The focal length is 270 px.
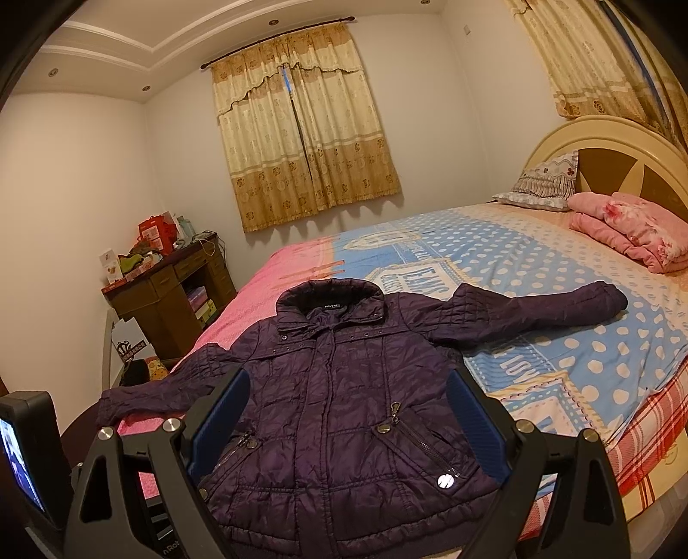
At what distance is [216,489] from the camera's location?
0.787 feet

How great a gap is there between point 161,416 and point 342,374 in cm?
37.2

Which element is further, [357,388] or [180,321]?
[180,321]

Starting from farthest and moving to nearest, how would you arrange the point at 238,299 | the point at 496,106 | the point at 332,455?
the point at 496,106 > the point at 238,299 > the point at 332,455

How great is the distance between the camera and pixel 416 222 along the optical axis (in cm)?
135.9

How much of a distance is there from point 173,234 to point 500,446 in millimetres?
2654

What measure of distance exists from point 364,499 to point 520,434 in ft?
0.731

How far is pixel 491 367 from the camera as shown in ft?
1.131

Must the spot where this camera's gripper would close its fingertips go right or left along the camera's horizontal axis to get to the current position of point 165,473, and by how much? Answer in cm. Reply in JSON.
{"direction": "left", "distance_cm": 5.3}

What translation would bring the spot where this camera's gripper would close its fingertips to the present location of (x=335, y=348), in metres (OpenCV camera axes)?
(-0.021, 0.058, 0.359)

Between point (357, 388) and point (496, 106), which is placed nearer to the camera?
point (357, 388)

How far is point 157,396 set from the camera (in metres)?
0.418

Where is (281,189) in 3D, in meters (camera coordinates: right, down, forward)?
(-0.559, -0.925, 2.126)

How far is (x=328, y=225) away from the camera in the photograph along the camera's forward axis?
7.572ft

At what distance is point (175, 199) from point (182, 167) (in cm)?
34.0

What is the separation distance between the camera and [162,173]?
2.036 metres

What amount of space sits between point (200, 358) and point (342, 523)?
1.411ft

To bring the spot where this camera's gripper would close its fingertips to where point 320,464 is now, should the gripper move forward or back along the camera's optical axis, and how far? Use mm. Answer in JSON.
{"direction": "forward", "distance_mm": 133}

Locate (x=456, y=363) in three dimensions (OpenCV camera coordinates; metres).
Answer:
(0.162, 0.097, 0.359)

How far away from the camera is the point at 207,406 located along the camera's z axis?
85mm

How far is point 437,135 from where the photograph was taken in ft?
6.366

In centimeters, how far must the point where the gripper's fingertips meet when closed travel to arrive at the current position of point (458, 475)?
19.2

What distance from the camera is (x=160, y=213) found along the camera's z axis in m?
2.074

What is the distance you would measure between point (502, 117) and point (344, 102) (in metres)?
1.328

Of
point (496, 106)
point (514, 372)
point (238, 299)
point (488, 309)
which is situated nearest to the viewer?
point (514, 372)

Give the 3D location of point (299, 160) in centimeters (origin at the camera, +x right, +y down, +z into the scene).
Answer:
(-40.0, -116.3, 203.2)

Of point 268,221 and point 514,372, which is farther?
point 268,221
